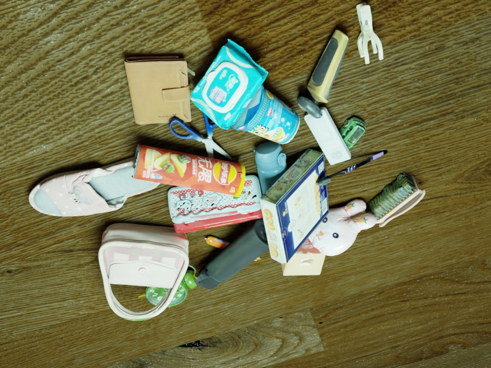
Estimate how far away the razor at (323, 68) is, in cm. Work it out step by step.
Edges: (343, 32), (307, 112)
Real size parallel to the image plane ≈ 16.2 cm
Size in pixels = √((343 - 307)² + (112 - 32)²) = 88 px
Focal length ≈ 470 px
Depth = focal length · real size / size in pixels = 470 · 16.2 / 88 = 86.5 cm
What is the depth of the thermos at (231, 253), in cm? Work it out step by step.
Edges: (197, 284), (264, 227)
Real size parallel to the image plane ≈ 20.5 cm
Size in pixels = √((264 - 197)² + (284 - 227)²) = 88 px
Depth = focal length · real size / size in pixels = 470 · 20.5 / 88 = 109.5 cm
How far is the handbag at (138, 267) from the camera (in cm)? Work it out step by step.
Edges: (143, 224), (143, 320)
Real size parallel to the image plane ≈ 21.9 cm
Size in pixels = 320 - 224 = 96 px
Depth = focal length · real size / size in pixels = 470 · 21.9 / 96 = 107.2 cm
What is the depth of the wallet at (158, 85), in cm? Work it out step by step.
Edges: (157, 55), (157, 123)
Real size parallel to the image plane ≈ 12.4 cm
Size in pixels = 123 - 55 = 68 px
Depth = focal length · real size / size in pixels = 470 · 12.4 / 68 = 85.7 cm
